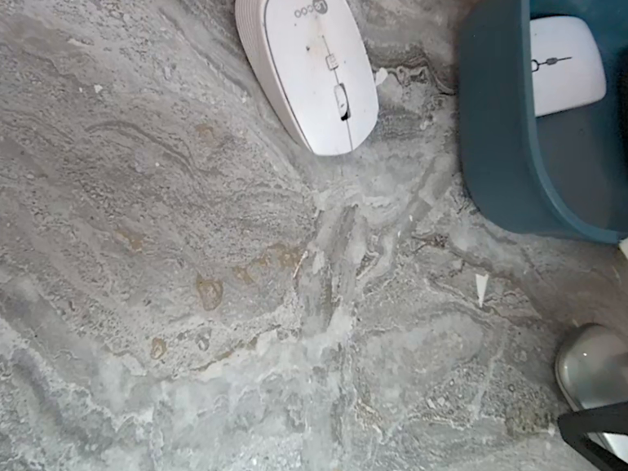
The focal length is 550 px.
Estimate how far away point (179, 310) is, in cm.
24.9
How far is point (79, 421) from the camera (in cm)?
22.6
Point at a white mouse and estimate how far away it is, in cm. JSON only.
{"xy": [301, 38], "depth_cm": 26.7}
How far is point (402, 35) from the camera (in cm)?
32.6
